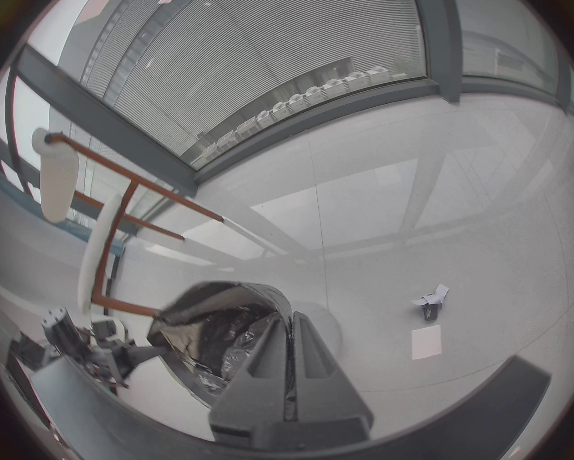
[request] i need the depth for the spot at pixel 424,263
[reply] About 29 centimeters
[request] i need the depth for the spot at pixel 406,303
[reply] About 28 centimeters
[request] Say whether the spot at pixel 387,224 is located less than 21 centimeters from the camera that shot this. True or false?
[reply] False
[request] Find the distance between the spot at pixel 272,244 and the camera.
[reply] About 49 centimeters
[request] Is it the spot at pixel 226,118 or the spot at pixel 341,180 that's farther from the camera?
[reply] The spot at pixel 226,118
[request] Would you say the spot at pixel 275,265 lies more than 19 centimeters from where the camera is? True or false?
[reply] True
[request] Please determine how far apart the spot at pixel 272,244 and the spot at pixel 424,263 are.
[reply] About 41 centimeters
